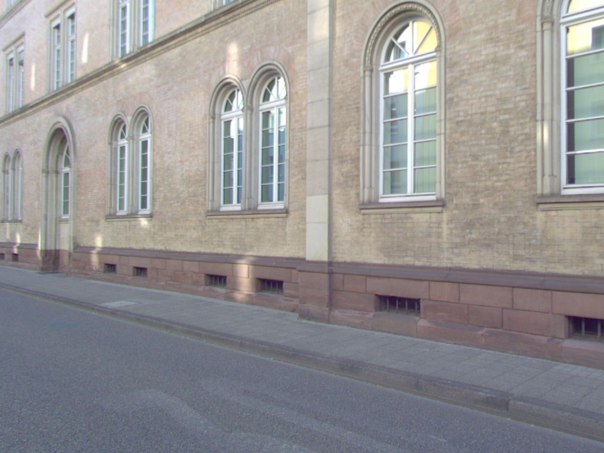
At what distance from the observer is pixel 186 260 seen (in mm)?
12660

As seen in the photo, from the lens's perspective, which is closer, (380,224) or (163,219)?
(380,224)

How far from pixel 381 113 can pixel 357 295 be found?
2691 mm

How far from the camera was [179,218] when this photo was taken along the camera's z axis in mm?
13164

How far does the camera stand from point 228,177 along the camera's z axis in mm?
12431

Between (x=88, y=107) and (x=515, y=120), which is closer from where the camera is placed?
(x=515, y=120)

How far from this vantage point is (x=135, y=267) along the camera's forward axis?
14.7 metres

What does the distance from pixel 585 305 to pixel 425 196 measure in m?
2.64

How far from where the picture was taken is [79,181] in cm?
1800

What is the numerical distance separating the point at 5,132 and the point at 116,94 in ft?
35.6

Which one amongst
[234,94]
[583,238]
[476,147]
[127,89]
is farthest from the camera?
[127,89]

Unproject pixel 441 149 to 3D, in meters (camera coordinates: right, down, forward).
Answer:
(2.07, -1.10, 8.05)

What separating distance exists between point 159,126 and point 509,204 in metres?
9.82

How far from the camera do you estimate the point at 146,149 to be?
1538 centimetres

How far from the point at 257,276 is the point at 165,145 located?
189 inches

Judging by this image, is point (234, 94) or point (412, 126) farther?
point (234, 94)

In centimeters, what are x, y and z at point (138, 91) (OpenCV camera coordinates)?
(-421, -341, 1494)

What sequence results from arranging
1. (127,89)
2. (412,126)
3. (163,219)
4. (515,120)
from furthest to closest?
(127,89) → (163,219) → (412,126) → (515,120)

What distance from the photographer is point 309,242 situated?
9.11m

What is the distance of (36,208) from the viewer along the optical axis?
21.1m

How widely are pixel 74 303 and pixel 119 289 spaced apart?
197cm

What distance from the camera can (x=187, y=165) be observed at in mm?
13003

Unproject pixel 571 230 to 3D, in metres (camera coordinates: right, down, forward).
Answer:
(2.98, 0.05, 5.93)
